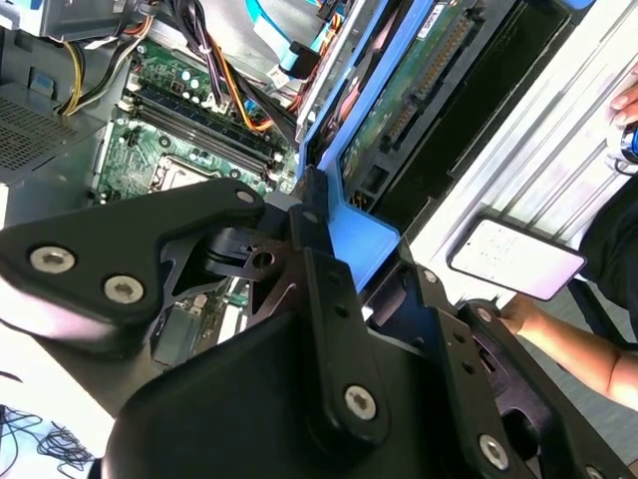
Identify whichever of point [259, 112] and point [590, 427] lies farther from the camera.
point [259, 112]
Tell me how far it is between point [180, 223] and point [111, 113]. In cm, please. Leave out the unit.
36.4
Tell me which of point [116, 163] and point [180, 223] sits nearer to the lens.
point [180, 223]
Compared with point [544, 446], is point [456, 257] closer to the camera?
no
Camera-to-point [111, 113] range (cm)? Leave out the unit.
38.5
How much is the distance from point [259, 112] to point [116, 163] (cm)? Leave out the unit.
17.1
